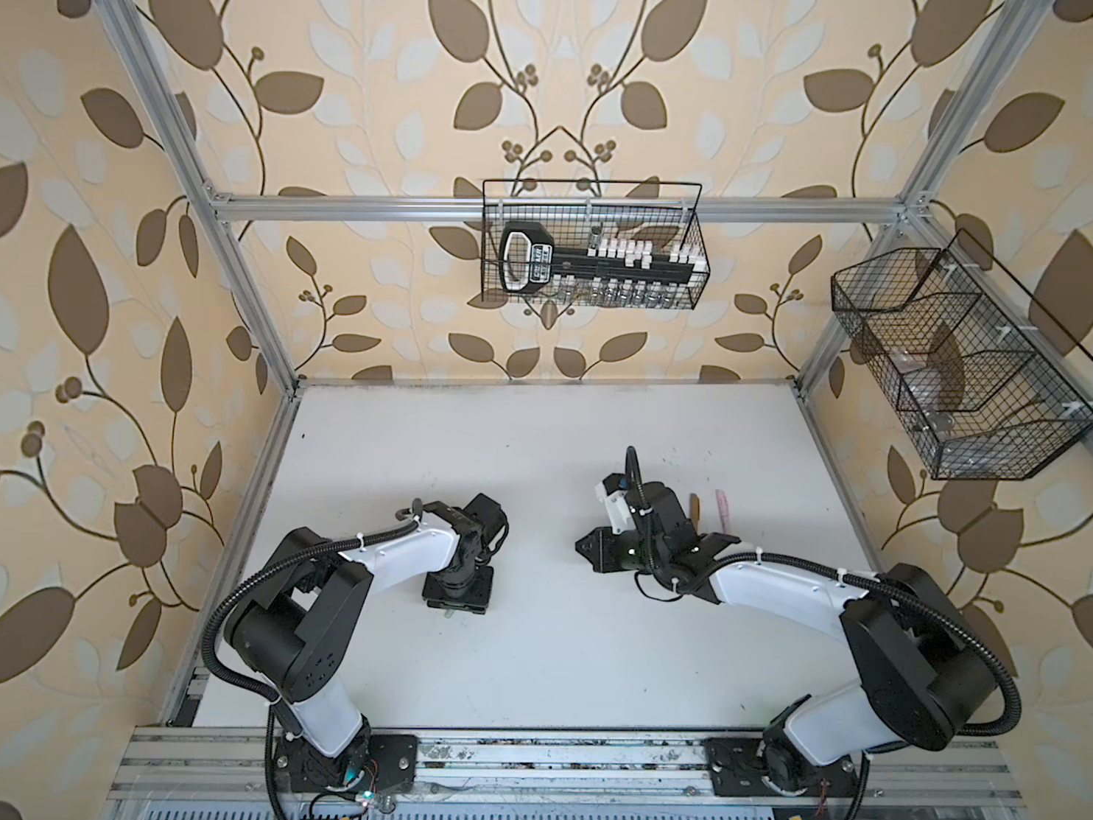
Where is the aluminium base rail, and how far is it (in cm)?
(498, 785), 74.0 cm
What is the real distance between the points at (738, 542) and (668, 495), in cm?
10.0
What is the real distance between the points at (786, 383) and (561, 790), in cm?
95.0
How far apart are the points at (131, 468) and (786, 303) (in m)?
1.19
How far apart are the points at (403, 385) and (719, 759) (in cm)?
90.5
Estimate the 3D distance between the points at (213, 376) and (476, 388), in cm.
51.9
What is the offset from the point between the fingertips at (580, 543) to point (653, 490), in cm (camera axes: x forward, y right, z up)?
-16.6, 7.9, 10.4
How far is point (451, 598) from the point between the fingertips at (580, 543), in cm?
23.0
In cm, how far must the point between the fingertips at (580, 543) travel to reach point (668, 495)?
23.8
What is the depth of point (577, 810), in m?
0.72
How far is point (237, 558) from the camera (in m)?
0.99
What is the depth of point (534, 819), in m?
0.71
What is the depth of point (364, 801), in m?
0.72
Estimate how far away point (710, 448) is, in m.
1.11
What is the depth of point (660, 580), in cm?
69.2
